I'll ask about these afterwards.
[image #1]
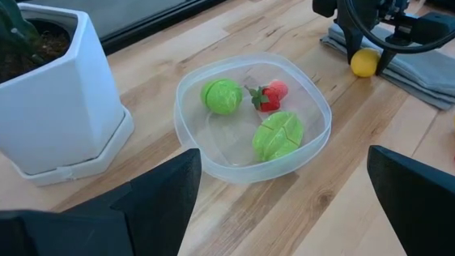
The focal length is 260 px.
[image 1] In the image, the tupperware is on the right.
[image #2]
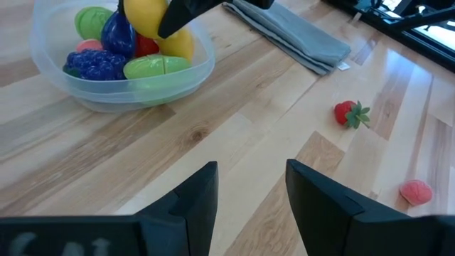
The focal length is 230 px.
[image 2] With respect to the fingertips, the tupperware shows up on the left side of the frame.
